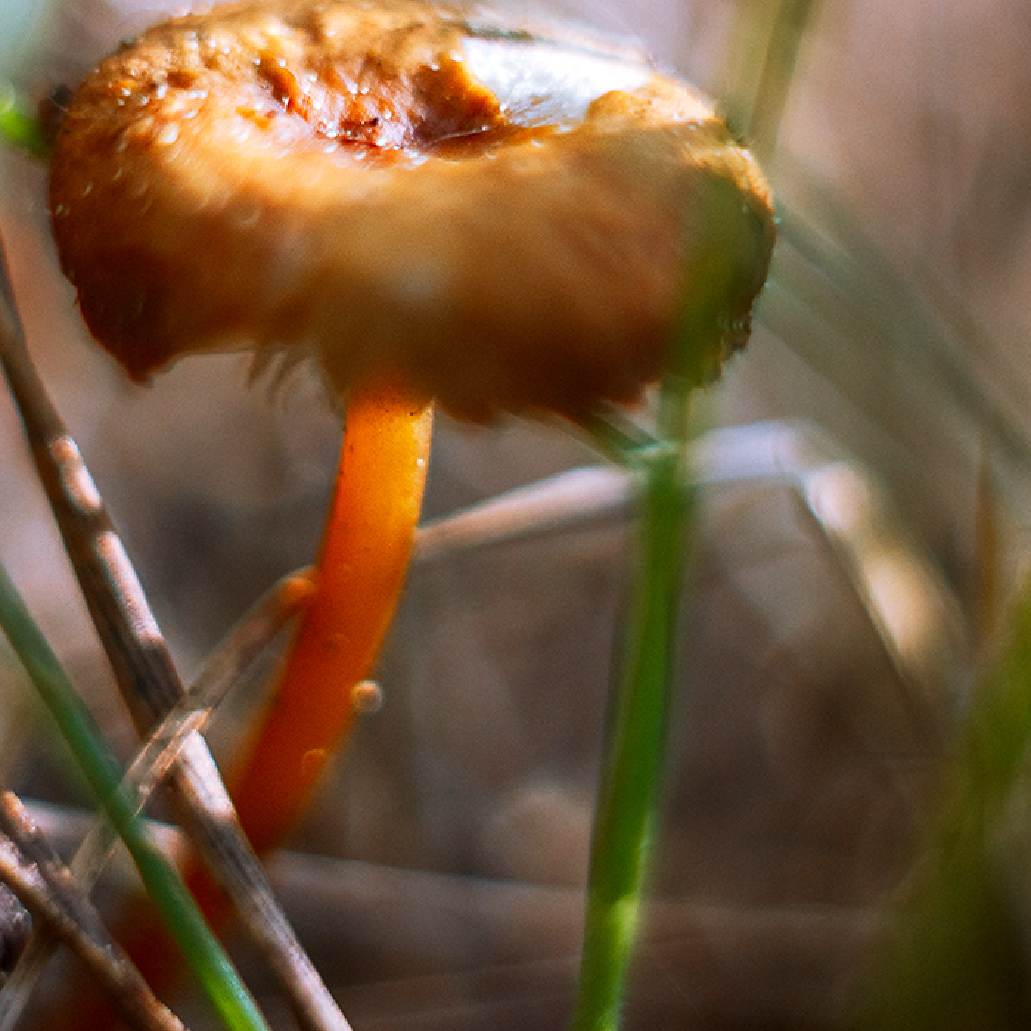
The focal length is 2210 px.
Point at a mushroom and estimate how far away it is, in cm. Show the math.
Pixel: (398, 258)
Edge pixels: (136, 379), (660, 75)
Size in pixels = sqrt((660 - 136)^2 + (379 - 75)^2) = 606 px
True size ≈ 1.8 cm
Distance from the camera = focal length * true size / size in pixels = 2210 * 1.8 / 606 = 6.6 cm
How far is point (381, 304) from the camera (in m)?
0.06
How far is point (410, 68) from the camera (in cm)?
7.5
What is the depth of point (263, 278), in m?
0.06
